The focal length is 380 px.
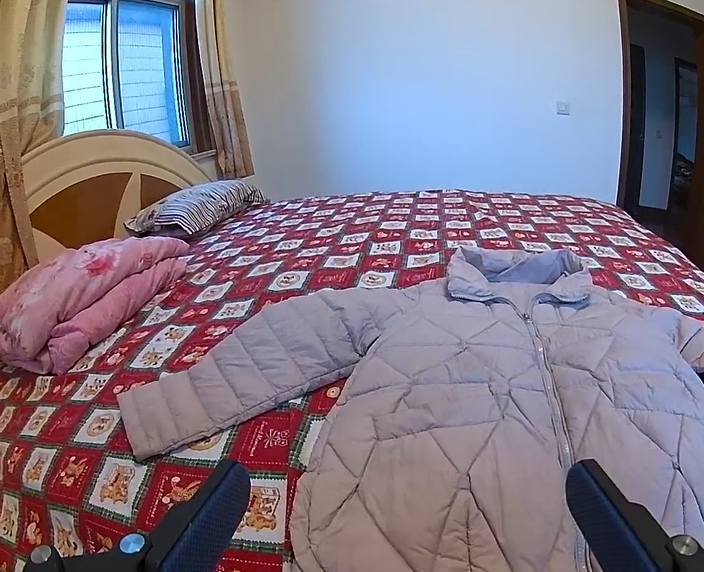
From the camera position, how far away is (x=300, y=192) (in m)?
2.509

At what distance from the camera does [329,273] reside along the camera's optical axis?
0.846 m

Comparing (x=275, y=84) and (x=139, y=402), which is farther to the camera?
(x=275, y=84)

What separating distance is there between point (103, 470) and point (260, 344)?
287 millimetres

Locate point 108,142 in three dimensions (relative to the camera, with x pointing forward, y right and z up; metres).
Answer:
(1.209, -0.966, 0.600)

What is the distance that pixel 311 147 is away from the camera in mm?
2381

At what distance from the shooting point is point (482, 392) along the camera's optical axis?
0.382 metres

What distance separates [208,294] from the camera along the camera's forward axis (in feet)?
2.785

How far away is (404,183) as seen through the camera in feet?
7.885

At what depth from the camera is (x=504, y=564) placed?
21.6cm

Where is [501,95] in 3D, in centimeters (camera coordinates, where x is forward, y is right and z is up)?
(206.8, 87.5, 124.5)

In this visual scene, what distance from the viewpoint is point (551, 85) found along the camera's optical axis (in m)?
1.966

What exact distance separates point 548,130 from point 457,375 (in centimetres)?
231.4

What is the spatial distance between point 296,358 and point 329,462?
0.660 ft

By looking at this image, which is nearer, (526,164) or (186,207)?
(186,207)

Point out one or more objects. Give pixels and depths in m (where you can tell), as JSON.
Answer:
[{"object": "folded pink blanket", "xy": [75, 302]}, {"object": "jacket", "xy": [483, 421], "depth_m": 0.346}, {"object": "bed", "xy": [465, 221], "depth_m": 1.131}, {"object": "headboard", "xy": [87, 184]}, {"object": "striped pillow", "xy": [192, 209], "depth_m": 1.366}]

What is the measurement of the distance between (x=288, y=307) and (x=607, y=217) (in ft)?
3.777

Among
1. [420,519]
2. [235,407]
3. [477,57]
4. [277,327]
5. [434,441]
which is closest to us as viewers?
[420,519]
